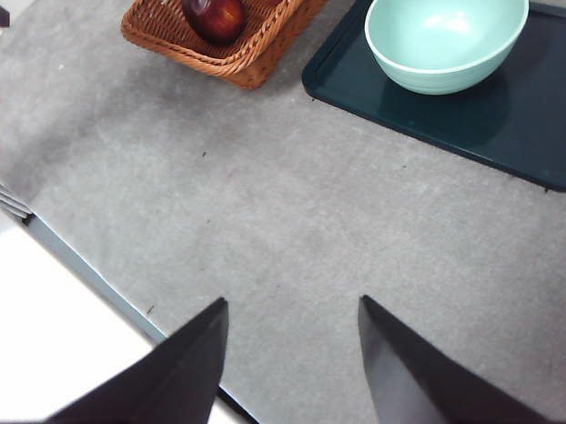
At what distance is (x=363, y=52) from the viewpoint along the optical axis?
1.333ft

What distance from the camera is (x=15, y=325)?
0.399m

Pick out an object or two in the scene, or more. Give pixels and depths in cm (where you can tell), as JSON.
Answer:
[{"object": "plum", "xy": [213, 15], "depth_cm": 42.3}, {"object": "basket", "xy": [239, 49]}]

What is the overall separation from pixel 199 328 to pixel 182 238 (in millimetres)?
290

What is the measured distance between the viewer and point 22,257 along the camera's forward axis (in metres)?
0.434

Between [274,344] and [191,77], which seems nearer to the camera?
[274,344]

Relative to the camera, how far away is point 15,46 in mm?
628

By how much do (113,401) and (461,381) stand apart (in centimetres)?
6.3

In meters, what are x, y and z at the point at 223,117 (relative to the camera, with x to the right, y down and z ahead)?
(-0.062, -0.098, 0.429)

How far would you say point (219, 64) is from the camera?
0.373 meters

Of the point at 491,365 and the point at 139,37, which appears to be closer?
the point at 491,365

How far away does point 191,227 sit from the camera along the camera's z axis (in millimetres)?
383

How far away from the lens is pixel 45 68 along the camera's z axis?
574 millimetres

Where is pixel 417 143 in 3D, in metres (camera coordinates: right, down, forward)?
(0.114, -0.058, 0.347)

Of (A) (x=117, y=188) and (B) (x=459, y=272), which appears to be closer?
(B) (x=459, y=272)

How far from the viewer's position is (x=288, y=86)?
41.9 centimetres

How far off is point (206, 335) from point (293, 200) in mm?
265

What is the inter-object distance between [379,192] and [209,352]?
0.261 metres
